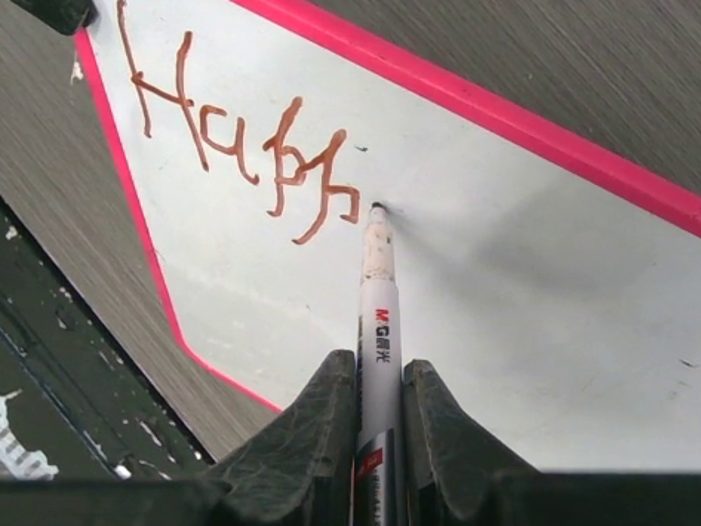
The nearer to the camera, of the whiteboard located at column 603, row 300 and point column 443, row 307, is the whiteboard located at column 603, row 300.
The white marker located at column 378, row 314 is at a depth of 0.146 m.
Point column 375, row 142 is at a depth of 0.163 m.
